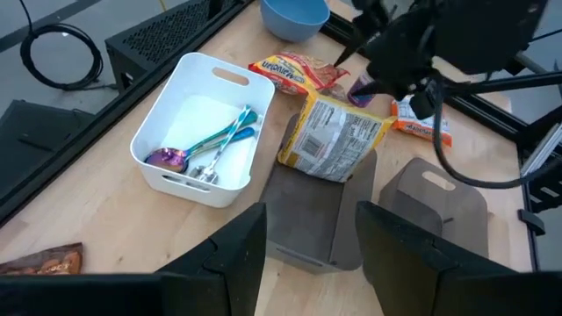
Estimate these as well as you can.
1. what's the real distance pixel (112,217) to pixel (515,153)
83.5 centimetres.
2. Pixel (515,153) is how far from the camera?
67.2 centimetres.
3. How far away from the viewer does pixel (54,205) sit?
32.8 centimetres.
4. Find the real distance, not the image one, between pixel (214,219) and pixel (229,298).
33.2 centimetres.
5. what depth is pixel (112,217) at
34.2 centimetres.
